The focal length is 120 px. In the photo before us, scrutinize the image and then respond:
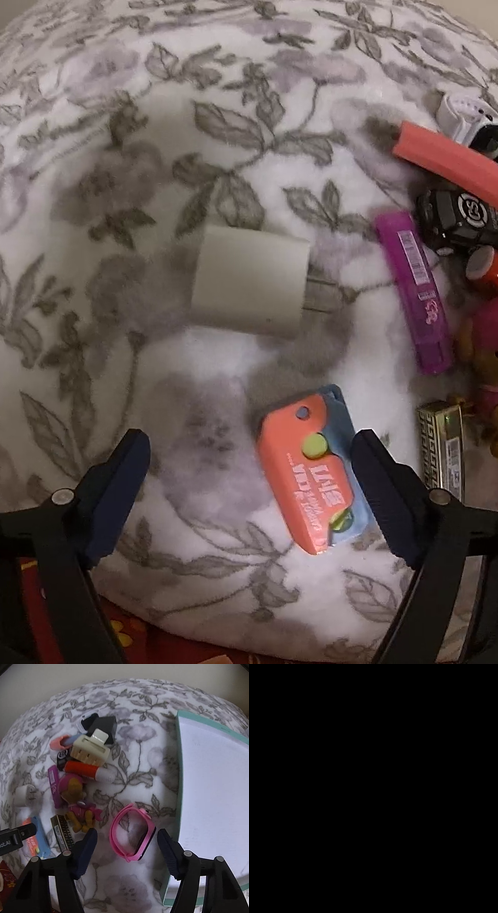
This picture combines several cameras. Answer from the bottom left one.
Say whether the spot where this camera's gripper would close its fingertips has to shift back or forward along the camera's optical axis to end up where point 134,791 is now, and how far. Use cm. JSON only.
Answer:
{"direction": "forward", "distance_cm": 2.9}

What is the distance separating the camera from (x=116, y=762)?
0.569ft

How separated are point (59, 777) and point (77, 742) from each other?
7.7 cm

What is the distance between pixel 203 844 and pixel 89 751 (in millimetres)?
193

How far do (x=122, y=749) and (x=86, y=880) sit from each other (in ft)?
0.67

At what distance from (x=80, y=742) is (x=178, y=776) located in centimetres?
14.2

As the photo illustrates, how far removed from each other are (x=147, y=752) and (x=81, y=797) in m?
0.12

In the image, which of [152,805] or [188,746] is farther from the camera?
[188,746]

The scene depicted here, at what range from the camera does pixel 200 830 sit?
4.82 inches

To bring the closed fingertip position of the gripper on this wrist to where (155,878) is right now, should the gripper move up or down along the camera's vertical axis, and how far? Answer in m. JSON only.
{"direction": "down", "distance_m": 0.063}

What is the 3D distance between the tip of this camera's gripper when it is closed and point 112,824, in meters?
0.02

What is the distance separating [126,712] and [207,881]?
289 millimetres

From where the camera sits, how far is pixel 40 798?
173mm

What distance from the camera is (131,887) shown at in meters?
0.11

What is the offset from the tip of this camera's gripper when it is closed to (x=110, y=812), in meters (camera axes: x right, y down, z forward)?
(-0.022, -0.017, 0.024)

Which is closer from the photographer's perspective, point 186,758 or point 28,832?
point 28,832

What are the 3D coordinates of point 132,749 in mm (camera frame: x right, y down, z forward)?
(12, -62, 178)

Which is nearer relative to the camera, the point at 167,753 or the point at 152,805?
the point at 152,805

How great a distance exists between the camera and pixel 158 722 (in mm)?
194

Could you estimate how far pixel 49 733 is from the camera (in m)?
0.23

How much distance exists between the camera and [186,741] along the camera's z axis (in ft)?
0.56

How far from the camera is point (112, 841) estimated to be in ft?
0.41

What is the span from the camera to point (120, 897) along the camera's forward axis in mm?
105

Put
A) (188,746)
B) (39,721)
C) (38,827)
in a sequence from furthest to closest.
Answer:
(39,721) > (188,746) > (38,827)

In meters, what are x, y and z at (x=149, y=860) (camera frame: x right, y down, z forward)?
(0.031, 0.087, 0.122)

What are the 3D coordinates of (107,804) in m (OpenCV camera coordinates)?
(-0.022, 0.020, 0.153)

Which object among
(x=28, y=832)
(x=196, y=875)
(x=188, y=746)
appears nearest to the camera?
(x=196, y=875)
